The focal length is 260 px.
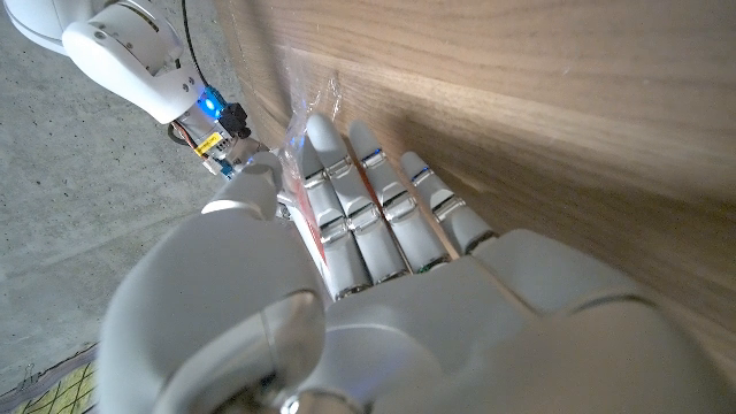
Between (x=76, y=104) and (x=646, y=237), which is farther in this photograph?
(x=76, y=104)

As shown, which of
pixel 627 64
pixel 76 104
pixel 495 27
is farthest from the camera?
pixel 76 104

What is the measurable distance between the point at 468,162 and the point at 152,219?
1.128 meters

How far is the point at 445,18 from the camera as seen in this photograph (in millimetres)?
121

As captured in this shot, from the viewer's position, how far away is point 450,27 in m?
0.121

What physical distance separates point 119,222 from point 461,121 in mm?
1162

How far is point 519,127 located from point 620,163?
37 millimetres

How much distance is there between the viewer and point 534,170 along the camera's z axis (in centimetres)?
11.4

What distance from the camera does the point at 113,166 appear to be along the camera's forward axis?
0.803m

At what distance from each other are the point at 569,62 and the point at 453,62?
0.051m

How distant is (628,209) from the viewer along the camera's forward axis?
91 mm

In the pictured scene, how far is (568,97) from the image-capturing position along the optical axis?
0.304 ft

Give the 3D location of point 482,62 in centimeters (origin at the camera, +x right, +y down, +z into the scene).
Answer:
(5.4, -6.2, 11.4)

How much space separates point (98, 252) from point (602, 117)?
129.7 cm

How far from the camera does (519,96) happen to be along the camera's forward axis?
0.107 metres

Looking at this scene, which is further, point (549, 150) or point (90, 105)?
point (90, 105)

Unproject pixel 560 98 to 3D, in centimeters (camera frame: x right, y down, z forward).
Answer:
(7.4, -3.9, 9.5)

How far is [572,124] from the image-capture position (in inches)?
3.74

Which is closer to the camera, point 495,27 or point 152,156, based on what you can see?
point 495,27

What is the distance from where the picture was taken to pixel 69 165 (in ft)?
2.488

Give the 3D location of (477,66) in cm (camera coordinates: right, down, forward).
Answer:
(5.3, -6.2, 11.7)

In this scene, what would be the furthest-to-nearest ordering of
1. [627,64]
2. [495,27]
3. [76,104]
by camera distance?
[76,104], [495,27], [627,64]

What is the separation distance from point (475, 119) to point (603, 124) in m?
0.051
